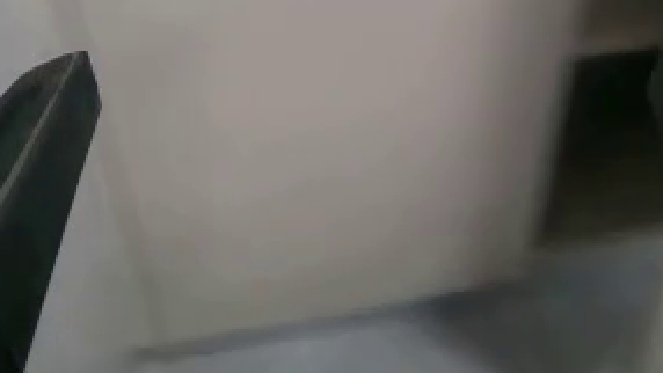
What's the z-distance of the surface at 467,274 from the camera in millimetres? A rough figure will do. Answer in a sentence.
It's about 839mm away.
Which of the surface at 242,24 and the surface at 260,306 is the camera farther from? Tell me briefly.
The surface at 260,306, I'd say.
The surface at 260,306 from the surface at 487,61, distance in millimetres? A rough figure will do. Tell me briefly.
Roughly 352mm.
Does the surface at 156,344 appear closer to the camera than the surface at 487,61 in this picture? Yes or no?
no
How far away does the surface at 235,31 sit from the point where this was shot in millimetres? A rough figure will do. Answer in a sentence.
The camera is 533mm from the surface at 235,31.
